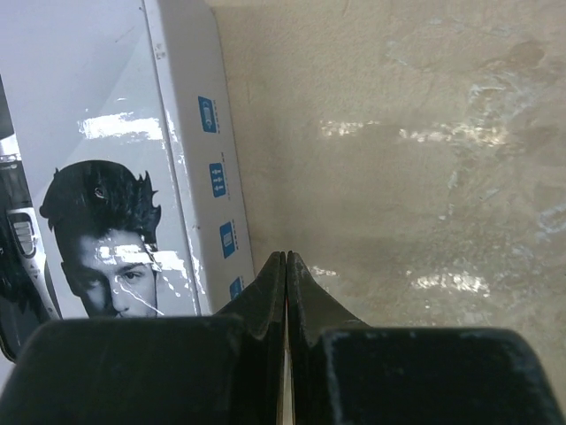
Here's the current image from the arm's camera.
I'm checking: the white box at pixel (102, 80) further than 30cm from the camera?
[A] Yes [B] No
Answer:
B
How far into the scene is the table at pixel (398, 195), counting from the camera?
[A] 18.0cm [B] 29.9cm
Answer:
A
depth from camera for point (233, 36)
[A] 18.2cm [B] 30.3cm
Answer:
A
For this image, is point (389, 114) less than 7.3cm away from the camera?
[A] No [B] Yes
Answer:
A
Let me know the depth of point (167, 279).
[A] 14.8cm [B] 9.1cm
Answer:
A
